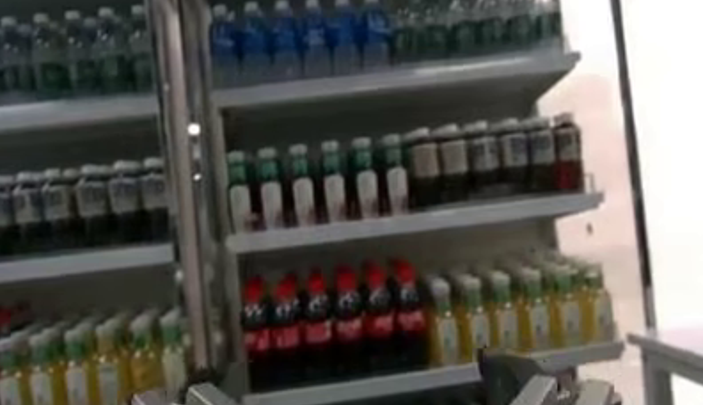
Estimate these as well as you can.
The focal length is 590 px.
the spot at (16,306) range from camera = 1.49 meters.
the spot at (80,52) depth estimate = 1.36 meters.
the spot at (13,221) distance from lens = 1.31 meters.
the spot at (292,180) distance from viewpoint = 1.36 meters.
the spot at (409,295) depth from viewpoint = 1.33 meters.
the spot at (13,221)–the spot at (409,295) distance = 0.91 meters.
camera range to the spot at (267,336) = 1.30 meters.
